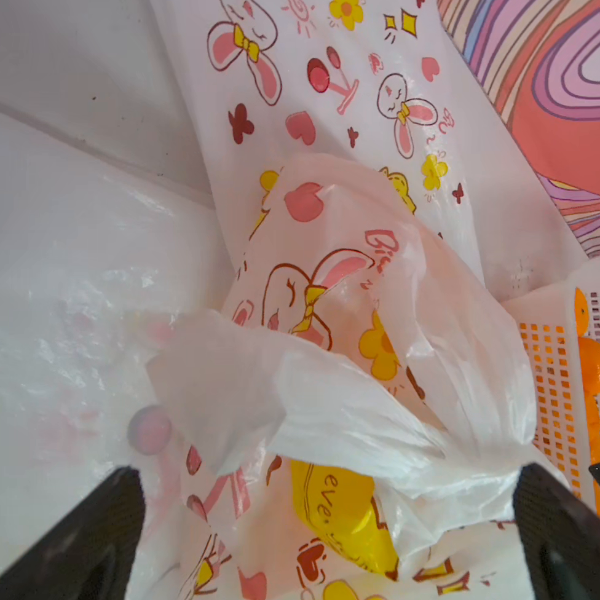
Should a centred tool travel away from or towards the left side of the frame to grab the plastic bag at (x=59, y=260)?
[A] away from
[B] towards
B
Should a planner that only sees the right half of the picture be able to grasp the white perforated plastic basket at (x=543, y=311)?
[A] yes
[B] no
A
